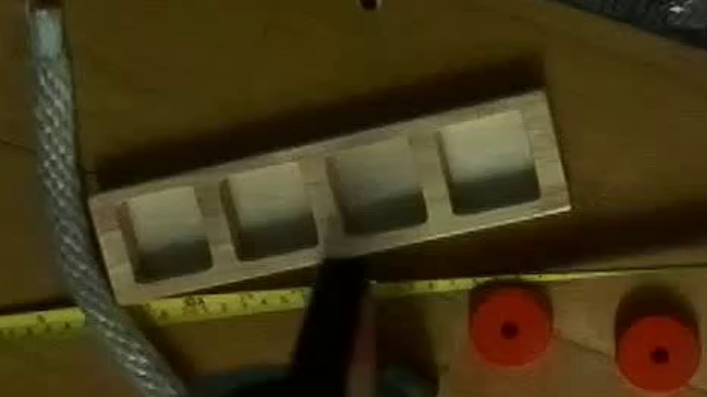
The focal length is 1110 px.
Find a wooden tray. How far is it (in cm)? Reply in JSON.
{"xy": [549, 153], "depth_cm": 48.4}
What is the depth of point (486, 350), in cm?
50.1
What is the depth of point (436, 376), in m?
0.519
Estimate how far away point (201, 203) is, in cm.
52.3
